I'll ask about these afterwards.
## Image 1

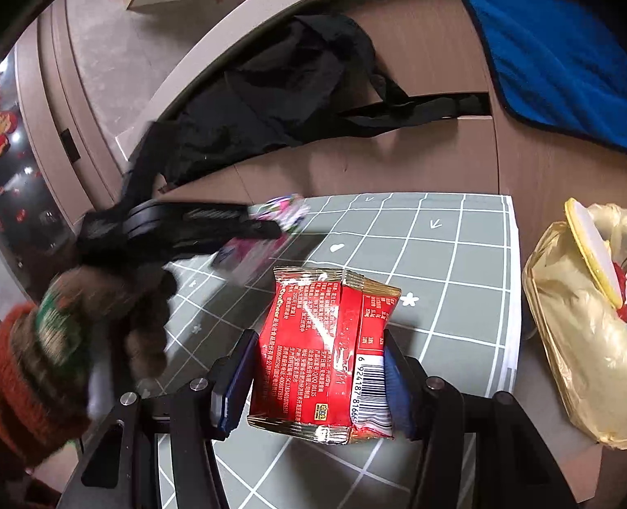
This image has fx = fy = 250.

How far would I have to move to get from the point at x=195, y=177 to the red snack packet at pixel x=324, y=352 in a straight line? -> about 591 mm
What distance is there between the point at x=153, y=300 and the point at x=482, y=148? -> about 348 mm
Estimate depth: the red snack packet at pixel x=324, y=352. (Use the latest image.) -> about 102 mm
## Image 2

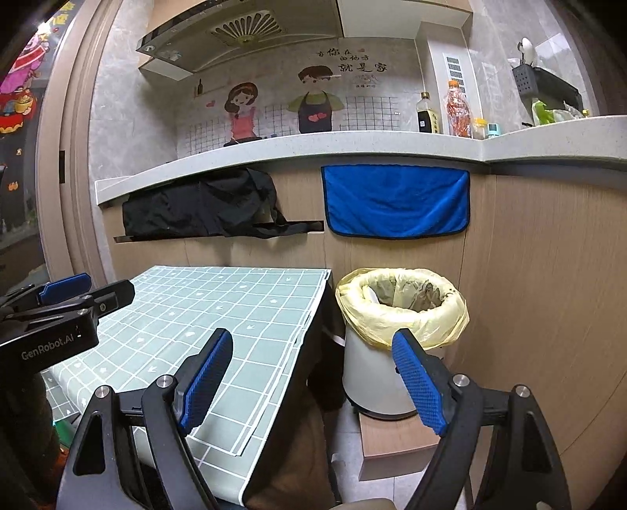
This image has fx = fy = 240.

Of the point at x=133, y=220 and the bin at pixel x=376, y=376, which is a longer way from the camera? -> the point at x=133, y=220
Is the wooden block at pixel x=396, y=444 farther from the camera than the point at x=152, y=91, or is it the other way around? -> the point at x=152, y=91
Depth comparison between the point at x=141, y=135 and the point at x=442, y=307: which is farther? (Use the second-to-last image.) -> the point at x=141, y=135
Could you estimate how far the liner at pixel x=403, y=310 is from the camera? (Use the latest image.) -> about 385 mm
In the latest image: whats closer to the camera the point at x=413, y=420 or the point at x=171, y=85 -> the point at x=413, y=420
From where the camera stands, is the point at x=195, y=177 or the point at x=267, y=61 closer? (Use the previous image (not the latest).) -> the point at x=267, y=61
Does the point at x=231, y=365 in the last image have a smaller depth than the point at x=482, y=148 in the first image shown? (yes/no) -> no
